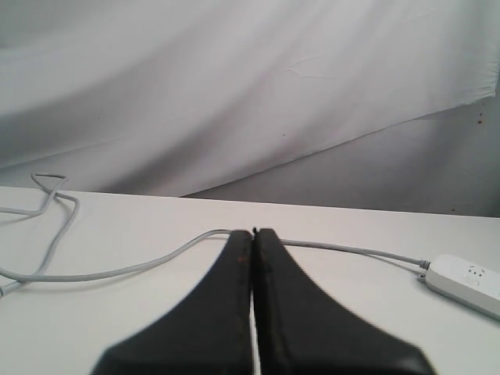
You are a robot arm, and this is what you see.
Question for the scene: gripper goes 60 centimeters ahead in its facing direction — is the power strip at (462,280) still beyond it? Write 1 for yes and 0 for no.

0

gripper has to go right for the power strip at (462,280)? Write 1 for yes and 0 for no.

1

